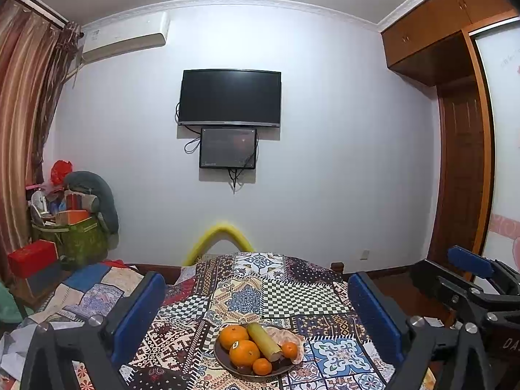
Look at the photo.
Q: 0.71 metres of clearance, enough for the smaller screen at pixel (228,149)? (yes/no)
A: yes
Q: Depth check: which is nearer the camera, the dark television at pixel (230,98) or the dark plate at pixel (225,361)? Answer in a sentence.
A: The dark plate is closer to the camera.
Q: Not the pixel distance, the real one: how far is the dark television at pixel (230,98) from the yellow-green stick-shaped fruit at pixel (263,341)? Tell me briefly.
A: Best guess: 1.503 metres.
